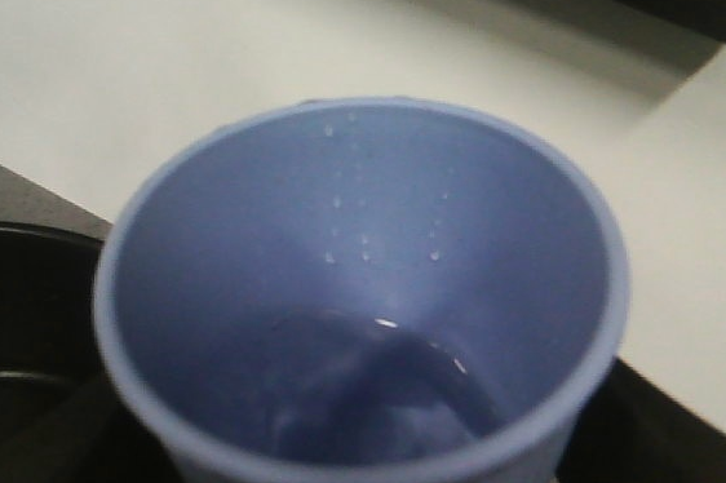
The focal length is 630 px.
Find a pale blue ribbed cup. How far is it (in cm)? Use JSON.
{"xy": [429, 221], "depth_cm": 15.0}
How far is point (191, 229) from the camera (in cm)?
12.3
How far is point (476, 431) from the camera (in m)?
0.152
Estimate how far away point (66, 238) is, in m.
0.293
